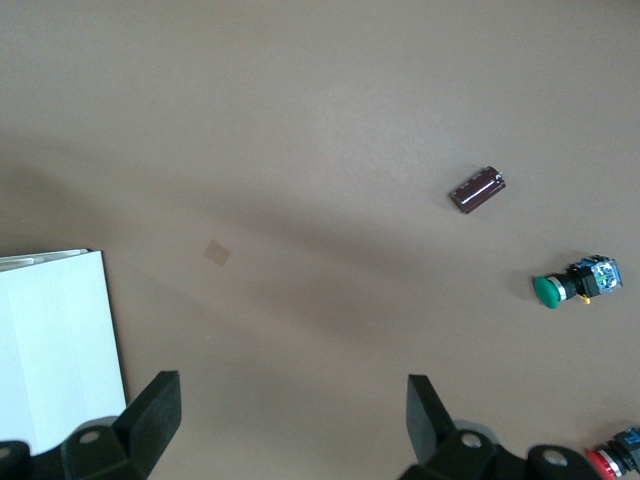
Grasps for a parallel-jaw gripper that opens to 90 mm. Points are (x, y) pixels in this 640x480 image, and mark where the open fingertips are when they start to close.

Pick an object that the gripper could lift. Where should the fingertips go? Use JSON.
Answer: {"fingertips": [[564, 258], [581, 307]]}

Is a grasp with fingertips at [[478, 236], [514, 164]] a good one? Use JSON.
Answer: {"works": false, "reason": "slips"}

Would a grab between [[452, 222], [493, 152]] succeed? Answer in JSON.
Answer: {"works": true}

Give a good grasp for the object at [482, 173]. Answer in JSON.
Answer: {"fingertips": [[461, 172], [488, 208]]}

